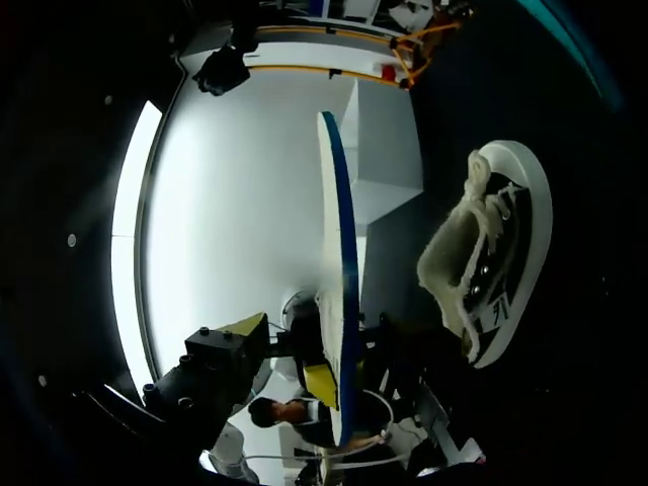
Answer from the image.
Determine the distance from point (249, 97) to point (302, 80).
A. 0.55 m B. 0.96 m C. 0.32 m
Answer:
A
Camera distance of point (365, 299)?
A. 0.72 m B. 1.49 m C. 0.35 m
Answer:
A
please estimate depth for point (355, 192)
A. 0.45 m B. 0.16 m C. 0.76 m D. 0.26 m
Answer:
A
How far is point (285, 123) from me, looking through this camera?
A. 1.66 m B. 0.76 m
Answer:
A
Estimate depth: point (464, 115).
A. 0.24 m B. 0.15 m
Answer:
A
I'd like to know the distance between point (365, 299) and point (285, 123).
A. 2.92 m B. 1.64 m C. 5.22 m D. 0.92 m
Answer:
B
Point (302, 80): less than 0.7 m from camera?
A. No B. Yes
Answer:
A
